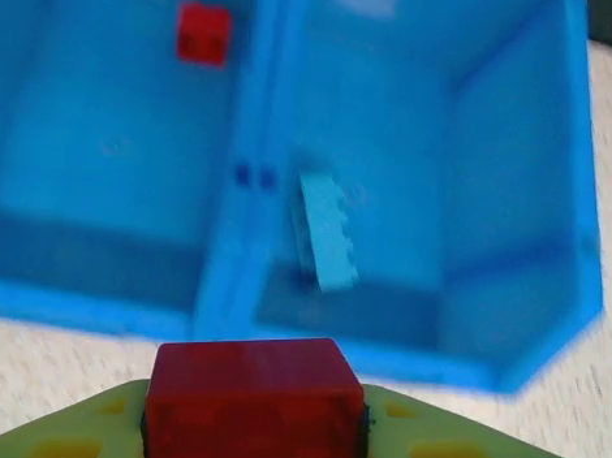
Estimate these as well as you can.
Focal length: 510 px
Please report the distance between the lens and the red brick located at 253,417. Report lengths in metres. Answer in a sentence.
The camera sees the red brick located at 253,417 at a depth of 0.069m.
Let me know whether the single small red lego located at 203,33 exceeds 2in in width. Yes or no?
No.
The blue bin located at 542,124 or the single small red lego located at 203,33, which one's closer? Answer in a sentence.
When the single small red lego located at 203,33 and the blue bin located at 542,124 are compared by distance to the camera, the closer is the blue bin.
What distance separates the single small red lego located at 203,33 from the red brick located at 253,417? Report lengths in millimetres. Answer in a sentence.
distance from the single small red lego located at 203,33 to the red brick located at 253,417 is roughly 279mm
